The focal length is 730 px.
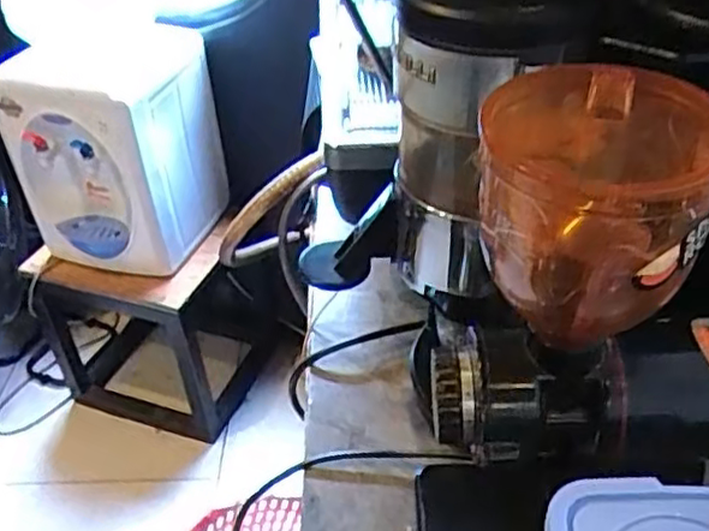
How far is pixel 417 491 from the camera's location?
1.819ft

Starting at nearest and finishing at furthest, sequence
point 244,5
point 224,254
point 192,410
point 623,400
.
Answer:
1. point 623,400
2. point 224,254
3. point 244,5
4. point 192,410

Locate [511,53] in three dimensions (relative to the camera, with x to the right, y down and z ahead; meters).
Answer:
(0.082, -0.110, 0.376)

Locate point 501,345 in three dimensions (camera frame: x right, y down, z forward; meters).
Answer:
(0.082, 0.045, 0.405)

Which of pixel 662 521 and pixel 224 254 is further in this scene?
pixel 224 254

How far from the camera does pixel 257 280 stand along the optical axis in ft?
6.028

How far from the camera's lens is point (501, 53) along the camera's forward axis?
0.377 meters

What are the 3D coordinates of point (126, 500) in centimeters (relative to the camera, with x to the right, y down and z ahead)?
(-51.2, 52.8, 164.4)

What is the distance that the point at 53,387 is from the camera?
182.6 centimetres

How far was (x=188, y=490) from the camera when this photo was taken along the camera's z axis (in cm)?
166.7

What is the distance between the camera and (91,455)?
180.9cm

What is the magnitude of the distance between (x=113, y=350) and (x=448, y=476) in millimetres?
1598

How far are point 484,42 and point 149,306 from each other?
1191 millimetres

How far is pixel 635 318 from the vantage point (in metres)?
0.326

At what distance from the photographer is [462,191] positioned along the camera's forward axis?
436mm

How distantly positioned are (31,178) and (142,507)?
77.0 centimetres

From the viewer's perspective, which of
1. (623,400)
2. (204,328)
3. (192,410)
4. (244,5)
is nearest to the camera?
(623,400)

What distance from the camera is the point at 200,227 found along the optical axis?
1.517 metres

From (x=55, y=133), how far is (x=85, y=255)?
0.943 feet

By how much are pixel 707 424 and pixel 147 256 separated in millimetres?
1223

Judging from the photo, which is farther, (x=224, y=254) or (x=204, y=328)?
(x=204, y=328)

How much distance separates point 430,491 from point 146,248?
3.359 ft

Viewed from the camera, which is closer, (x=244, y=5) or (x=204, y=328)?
(x=244, y=5)
